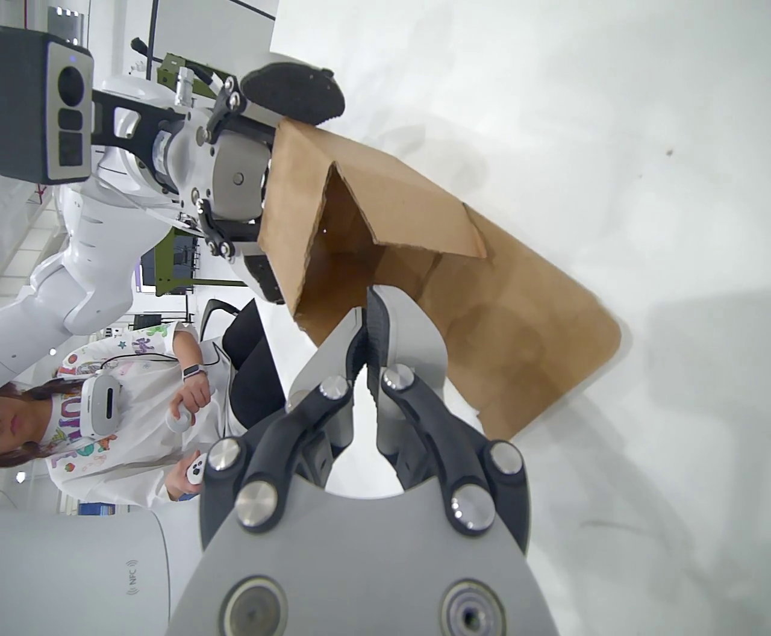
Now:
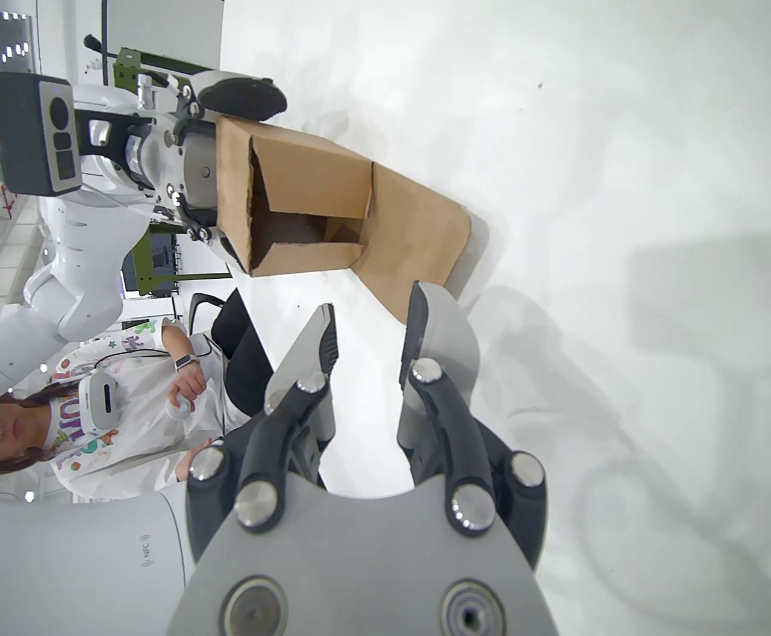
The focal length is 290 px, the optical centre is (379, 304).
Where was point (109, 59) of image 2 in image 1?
[154, 63]
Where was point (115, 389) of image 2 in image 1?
[118, 393]
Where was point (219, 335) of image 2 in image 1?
[230, 344]
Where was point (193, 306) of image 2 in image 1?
[207, 311]
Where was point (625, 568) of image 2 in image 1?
out of view
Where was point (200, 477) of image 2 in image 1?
on the gripper
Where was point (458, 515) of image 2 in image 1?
on the gripper
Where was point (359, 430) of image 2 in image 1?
[379, 486]
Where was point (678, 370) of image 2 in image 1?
out of view
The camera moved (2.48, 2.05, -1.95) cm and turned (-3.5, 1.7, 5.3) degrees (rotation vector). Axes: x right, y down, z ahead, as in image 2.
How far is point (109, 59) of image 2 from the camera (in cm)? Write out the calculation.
In image 1: (154, 63)
Lens distortion: too large to triangulate
Depth by eye ≈ 106.6 cm
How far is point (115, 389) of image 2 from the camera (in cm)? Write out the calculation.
In image 1: (118, 393)
Lens distortion: too large to triangulate
Depth by eye ≈ 73.7 cm
